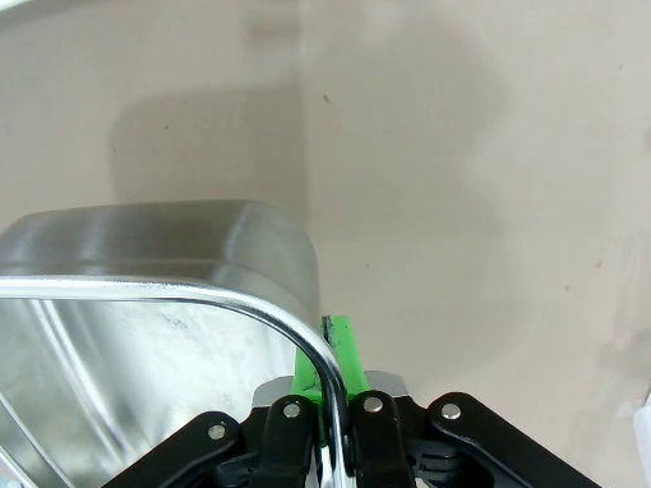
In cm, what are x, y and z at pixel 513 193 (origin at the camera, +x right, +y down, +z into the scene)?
(10.7, -2.9, 24.8)

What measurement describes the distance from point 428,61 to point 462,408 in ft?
0.589

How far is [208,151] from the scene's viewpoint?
248mm

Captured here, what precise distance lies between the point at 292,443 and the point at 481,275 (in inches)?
8.06

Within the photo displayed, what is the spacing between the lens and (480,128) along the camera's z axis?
234mm

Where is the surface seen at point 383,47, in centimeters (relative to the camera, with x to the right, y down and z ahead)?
(2.9, -10.0, 22.0)

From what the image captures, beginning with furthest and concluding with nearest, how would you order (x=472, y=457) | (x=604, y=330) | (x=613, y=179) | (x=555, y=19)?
(x=604, y=330) → (x=613, y=179) → (x=555, y=19) → (x=472, y=457)

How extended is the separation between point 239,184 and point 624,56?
0.764ft

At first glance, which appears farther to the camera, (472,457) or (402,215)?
(402,215)

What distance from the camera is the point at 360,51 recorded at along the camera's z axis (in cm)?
22.2

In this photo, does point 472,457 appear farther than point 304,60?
No

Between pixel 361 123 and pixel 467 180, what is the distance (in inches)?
2.61

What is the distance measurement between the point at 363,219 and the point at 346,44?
0.096 m

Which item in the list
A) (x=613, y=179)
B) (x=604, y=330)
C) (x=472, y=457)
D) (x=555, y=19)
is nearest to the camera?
(x=472, y=457)

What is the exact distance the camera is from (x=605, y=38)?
0.205 m

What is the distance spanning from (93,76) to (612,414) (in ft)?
1.473

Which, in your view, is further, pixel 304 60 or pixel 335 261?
pixel 335 261

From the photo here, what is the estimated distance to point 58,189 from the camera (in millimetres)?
262

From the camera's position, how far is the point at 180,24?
22.0cm

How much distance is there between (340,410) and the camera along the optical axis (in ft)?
0.377

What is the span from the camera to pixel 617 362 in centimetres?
29.4

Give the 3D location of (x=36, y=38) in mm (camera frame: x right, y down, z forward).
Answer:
(-175, -124, 223)

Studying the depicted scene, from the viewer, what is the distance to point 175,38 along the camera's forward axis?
0.731ft
